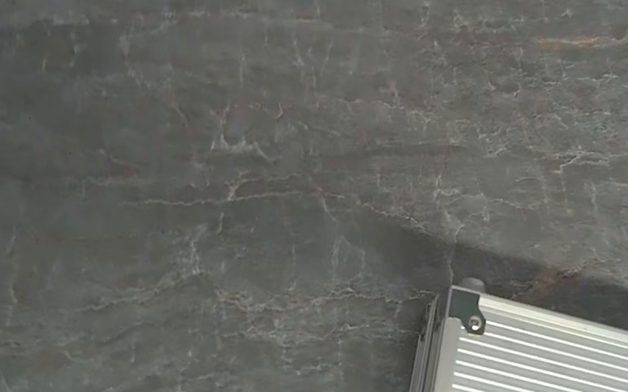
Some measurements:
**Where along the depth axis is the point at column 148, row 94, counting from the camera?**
345 millimeters

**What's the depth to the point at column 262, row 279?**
308 millimeters

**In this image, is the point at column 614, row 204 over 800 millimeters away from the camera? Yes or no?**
no

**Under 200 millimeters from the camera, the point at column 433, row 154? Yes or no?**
no

